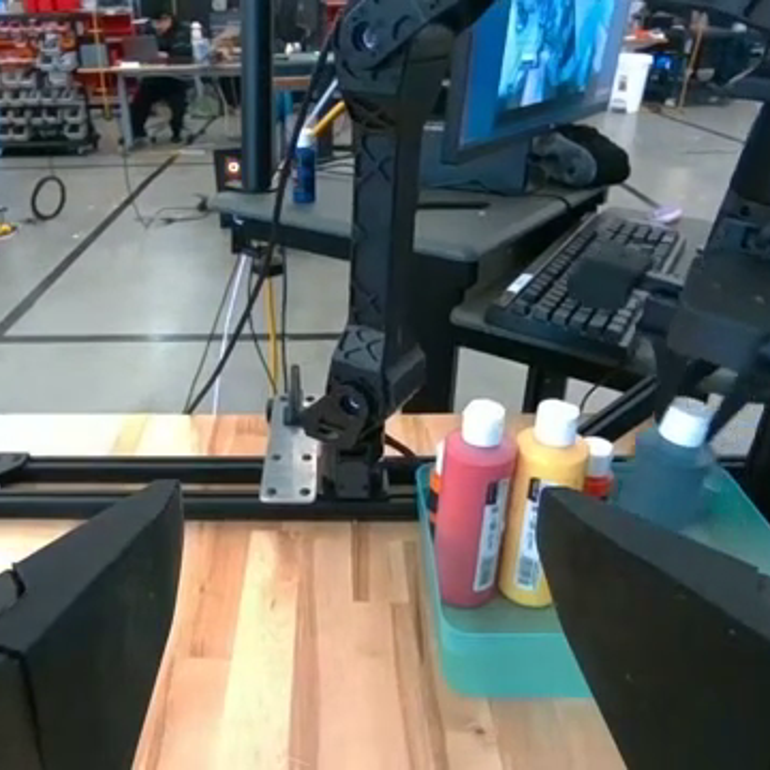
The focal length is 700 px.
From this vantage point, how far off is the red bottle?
48.4cm

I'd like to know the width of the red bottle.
4.5cm

